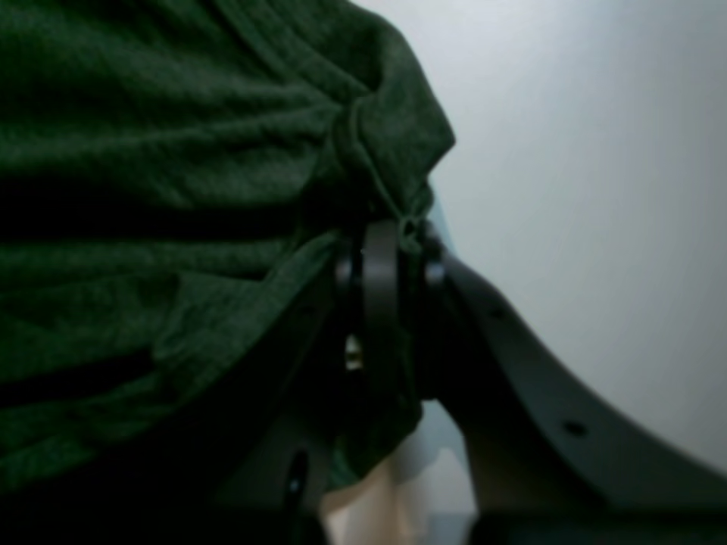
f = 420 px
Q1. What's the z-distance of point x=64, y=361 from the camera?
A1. 11.8 centimeters or so.

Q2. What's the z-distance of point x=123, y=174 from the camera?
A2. 11.4 centimeters or so.

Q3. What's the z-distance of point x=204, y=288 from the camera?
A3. 11.7 centimeters or so.

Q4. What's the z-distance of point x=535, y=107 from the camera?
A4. 13.2 centimeters or so.

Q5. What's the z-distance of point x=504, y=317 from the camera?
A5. 7.6 centimeters or so.

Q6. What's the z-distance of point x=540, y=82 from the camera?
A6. 13.2 centimeters or so.

